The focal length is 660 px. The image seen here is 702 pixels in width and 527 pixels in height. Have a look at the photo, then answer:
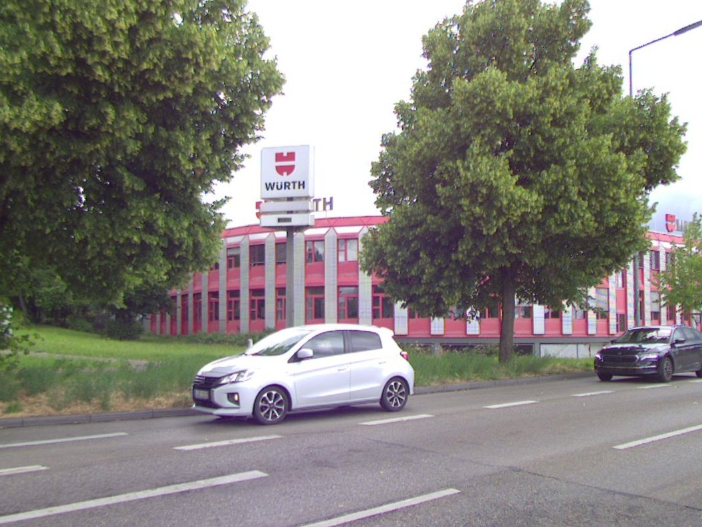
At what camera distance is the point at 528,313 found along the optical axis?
41621mm

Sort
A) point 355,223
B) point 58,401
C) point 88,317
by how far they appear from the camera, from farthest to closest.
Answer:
point 88,317, point 355,223, point 58,401

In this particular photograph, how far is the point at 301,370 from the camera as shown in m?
9.95

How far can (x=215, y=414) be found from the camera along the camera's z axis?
10937 mm

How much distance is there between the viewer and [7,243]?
40.4ft

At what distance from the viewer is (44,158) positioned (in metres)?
9.42

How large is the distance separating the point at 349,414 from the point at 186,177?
192 inches

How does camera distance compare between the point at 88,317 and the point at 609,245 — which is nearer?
the point at 609,245

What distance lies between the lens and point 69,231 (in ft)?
38.5

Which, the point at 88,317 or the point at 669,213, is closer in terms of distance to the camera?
the point at 669,213

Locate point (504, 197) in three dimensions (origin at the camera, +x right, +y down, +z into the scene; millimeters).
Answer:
(3640, -1479, 16051)

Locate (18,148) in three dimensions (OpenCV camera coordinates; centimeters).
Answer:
(-459, -152, 899)

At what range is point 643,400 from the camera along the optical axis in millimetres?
12228

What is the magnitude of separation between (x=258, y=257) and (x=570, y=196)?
91.4 ft

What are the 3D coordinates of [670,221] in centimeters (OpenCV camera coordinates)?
(2353, -293, 5034)

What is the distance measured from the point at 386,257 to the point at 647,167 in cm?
791

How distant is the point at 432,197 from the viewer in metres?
20.4

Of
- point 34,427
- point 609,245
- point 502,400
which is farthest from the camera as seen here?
point 609,245

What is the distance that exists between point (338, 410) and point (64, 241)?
5.64 metres

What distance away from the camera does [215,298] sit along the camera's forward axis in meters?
45.1

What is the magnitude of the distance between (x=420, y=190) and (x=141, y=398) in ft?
37.9

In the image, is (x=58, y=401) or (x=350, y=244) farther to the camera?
(x=350, y=244)

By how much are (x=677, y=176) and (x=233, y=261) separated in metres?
29.8
